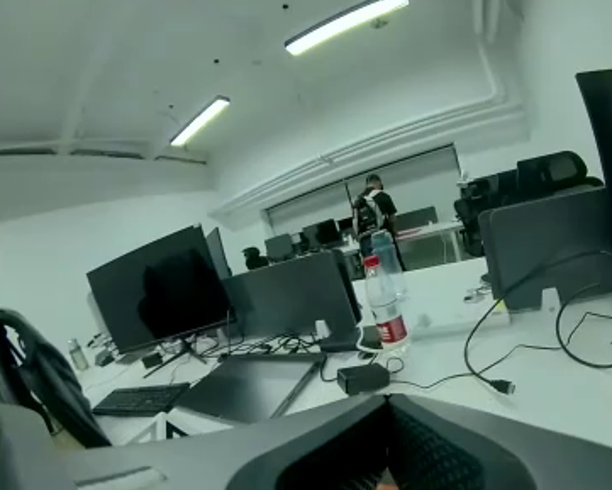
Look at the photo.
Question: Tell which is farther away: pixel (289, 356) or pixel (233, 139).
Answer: Pixel (233, 139).

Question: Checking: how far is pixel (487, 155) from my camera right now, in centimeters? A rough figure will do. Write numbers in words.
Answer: Two hundred seventy-two centimetres.

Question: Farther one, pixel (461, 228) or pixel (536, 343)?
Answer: Pixel (461, 228).

